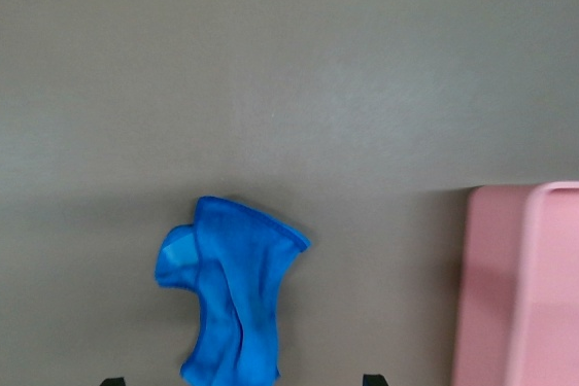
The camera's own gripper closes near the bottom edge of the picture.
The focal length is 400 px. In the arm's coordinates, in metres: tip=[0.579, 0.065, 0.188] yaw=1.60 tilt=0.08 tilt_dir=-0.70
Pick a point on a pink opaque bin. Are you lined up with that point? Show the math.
Pink opaque bin: pixel (495, 299)
Going straight down, the gripper lands at: (266, 277)
Gap right in the image ~ 0.162 m
Gap up in the image ~ -0.005 m
Image right, in the arm's axes = (cos(yaw), sin(yaw)) = (cos(1.60), sin(1.60)) = (-0.029, 1.000)
Image up, in the arm's axes = (-sin(yaw), cos(yaw)) = (-1.000, -0.029)
Move = gap right * image right + gap up * image up = 0.162 * (-0.029, 1.000) + (-0.005) * (-1.000, -0.029) = (0.000, 0.162) m
New position = tip + move = (0.579, 0.065) + (0.000, 0.162) = (0.579, 0.227) m
Distance to move = sqrt(0.000**2 + 0.162**2) = 0.162 m
Lined up (within 0.02 m)? 0.162 >= 0.02, so no
